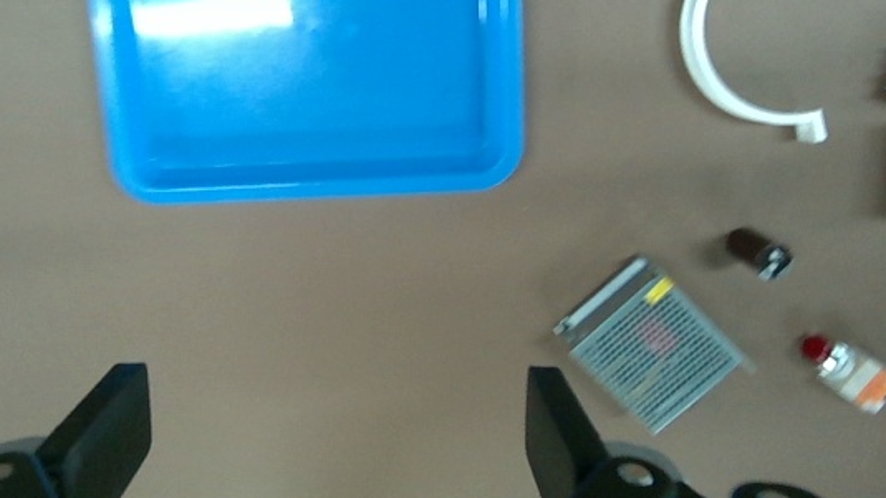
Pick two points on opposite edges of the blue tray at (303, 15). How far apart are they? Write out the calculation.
Actual size ≈ 33.4 cm
Edge pixels: (93, 32), (518, 14)
Size in the image = √((518 − 93)² + (32 − 14)²) = 425 px
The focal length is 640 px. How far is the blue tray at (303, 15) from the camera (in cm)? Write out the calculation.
Distance from the camera = focal length × actual size / size in the image = 640 × 33.4 / 425 = 50.3 cm
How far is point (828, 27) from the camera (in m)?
0.52
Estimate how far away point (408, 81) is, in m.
0.53
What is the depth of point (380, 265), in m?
0.56
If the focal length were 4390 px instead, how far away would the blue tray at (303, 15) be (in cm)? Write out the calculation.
Distance from the camera = focal length × actual size / size in the image = 4390 × 33.4 / 425 = 345.0 cm
